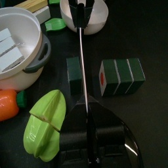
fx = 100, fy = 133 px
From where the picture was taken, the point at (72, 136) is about eight centimetres away.
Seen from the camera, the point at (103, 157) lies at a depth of seven centimetres.
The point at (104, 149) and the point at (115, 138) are one centimetre apart.
